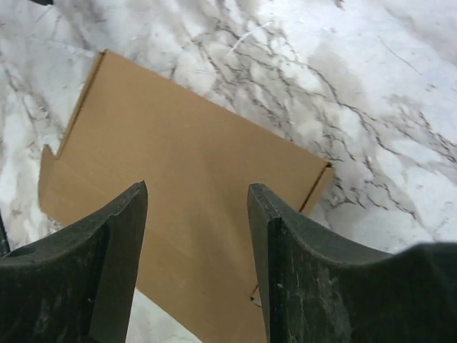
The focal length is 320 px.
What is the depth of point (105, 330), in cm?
8.6
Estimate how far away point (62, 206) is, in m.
0.245
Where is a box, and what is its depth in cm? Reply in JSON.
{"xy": [138, 127], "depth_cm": 21.9}
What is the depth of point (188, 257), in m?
0.205
